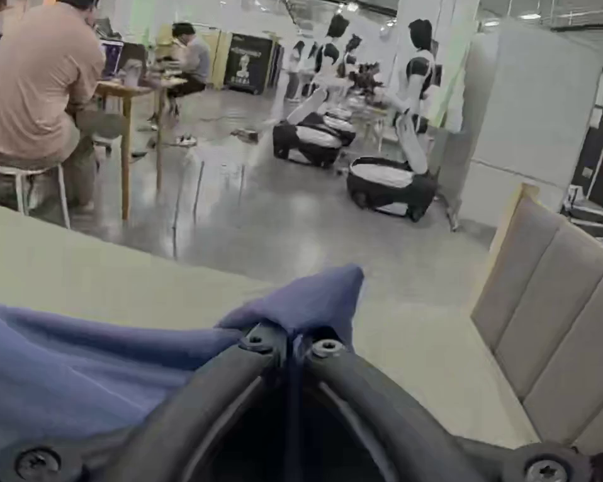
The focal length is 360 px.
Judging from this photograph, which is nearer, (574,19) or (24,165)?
(24,165)

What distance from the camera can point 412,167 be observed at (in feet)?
8.887

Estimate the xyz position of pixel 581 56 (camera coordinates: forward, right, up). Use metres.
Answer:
(2.013, 2.272, 1.341)

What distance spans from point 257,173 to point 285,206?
0.654 meters

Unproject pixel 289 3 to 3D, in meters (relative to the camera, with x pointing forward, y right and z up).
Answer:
(6.094, -0.245, 4.732)

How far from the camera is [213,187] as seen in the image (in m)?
2.610

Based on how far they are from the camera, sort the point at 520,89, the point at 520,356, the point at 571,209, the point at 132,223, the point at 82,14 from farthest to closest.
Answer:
the point at 571,209 > the point at 520,89 > the point at 132,223 > the point at 82,14 > the point at 520,356

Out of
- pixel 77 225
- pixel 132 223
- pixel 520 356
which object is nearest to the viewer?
pixel 520 356

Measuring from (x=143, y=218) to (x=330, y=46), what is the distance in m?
2.332

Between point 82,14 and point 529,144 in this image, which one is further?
point 529,144

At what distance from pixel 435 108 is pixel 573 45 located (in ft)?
4.395

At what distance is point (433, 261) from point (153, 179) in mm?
2062

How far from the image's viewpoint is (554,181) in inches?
98.85

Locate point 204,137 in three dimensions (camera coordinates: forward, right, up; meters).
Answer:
(3.629, -1.044, 1.083)

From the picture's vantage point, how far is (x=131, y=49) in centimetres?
158.0

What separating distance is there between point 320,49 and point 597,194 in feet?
11.206

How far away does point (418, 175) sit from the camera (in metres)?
2.653

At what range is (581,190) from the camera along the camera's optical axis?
109.29 inches

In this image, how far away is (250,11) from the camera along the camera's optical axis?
6321 mm

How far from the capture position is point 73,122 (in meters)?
1.258

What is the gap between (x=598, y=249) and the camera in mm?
502

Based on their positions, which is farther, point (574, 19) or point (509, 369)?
point (574, 19)

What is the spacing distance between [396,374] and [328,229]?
5.797 ft
